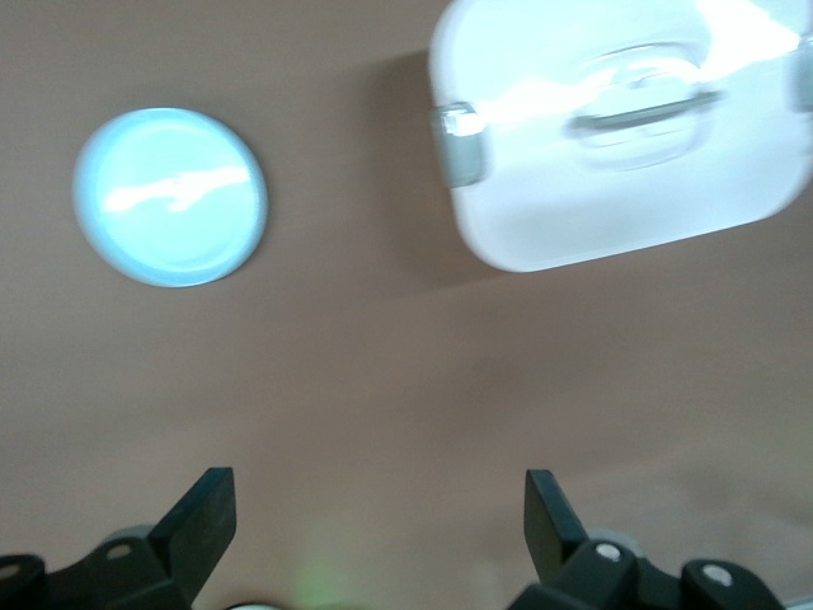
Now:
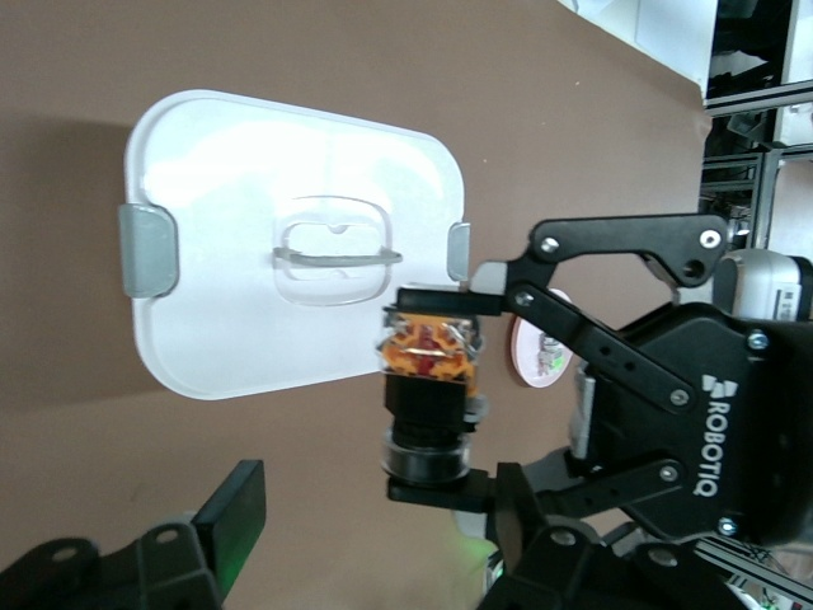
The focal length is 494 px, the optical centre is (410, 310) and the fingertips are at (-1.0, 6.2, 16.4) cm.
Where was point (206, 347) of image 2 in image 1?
[520, 223]
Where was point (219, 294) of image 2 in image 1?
[524, 172]
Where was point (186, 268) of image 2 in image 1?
[493, 154]
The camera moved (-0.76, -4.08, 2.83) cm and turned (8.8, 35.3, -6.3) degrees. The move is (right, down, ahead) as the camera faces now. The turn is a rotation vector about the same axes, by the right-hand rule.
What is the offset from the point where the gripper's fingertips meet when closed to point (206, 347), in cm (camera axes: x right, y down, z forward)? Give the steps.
Same point in image 1: (520, 223)
Lens distortion: small
Without the rotation = (520, 223) rotated by (-8.8, -35.3, 6.3) degrees = (209, 295)
Disparity in y = 295 - 347 = -52 px
Pixels from centre = 295 - 310 = -15 px
Depth = (focal length · move down - pixels from centre · move ahead) / disparity = (494 · (-4.08) - (-15) · 2.83) / (-52) = (-2015.52 - (-42.45)) / (-52) = -1973.07 / (-52) = 37.9 cm
Right of the camera = (x - centre x) · depth / focal length = (206 - 410) · 37.9 / 494 = -15.7 cm
Down from the camera = (y - centre y) · depth / focal length = (347 - 310) · 37.9 / 494 = 2.8 cm
From the fingertips = (right, down, depth) - fingertips = (-15.7, 2.8, 37.9) - (-1.0, 6.2, 16.4) = (-14.7, -3.4, 21.5) cm
Between the fingers? no
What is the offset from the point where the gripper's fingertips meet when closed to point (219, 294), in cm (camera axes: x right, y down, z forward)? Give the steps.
Same point in image 1: (524, 172)
Lens distortion: small
Without the rotation = (524, 172) rotated by (-8.8, -35.3, 6.3) degrees = (220, 245)
Disparity in y = 245 - 294 = -49 px
Pixels from centre = 245 - 310 = -65 px
Depth = (focal length · move down - pixels from centre · move ahead) / disparity = (494 · (-4.08) - (-65) · 2.83) / (-49) = (-2015.52 - (-183.95)) / (-49) = -1831.57 / (-49) = 37.4 cm
Right of the camera = (x - centre x) · depth / focal length = (219 - 410) · 37.4 / 494 = -14.5 cm
Down from the camera = (y - centre y) · depth / focal length = (294 - 310) · 37.4 / 494 = -1.2 cm
From the fingertips = (right, down, depth) - fingertips = (-14.5, -1.2, 37.4) - (-1.0, 6.2, 16.4) = (-13.5, -7.4, 21.0) cm
Between the fingers? no
